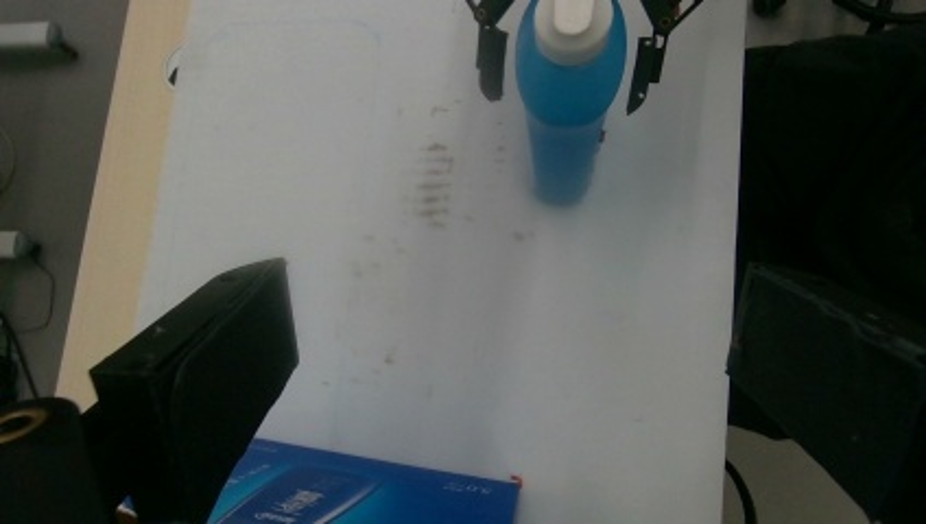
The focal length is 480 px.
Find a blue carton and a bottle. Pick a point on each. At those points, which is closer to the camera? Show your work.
Blue carton: at (293, 485), depth ~ 31.0 cm
Bottle: at (571, 51), depth ~ 19.7 cm
Depths: 19.7 < 31.0
Closer: bottle
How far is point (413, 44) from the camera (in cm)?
41.7
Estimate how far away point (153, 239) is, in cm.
43.9
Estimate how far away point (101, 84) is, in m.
1.268
